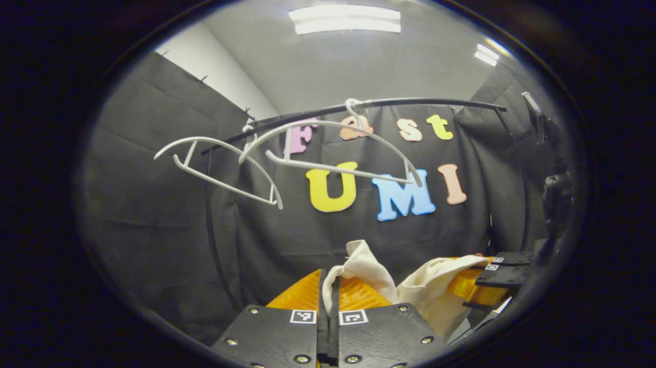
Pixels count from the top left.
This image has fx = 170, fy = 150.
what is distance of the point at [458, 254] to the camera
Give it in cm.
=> 58.8
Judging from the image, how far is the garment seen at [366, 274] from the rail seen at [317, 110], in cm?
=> 35.7
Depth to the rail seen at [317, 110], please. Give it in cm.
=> 33.8
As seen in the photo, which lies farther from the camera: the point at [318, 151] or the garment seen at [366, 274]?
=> point at [318, 151]
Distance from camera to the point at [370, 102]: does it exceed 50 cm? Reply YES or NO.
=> NO
